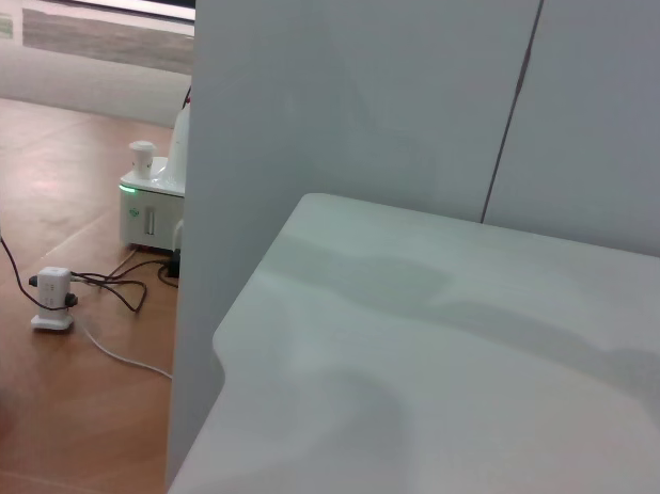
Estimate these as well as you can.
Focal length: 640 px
The extra depth of point x=115, y=212 over point x=332, y=400 is 2071 millimetres.
Point x=103, y=331 is more remote from the camera than point x=345, y=244 by 1142 millimetres.
From the viewpoint of this photo, point x=500, y=239 is 743 millimetres away.
Seen from the camera, point x=625, y=195 lies at a depth of 765 millimetres.
Looking through the camera, point x=178, y=179 is about 2191 millimetres away.
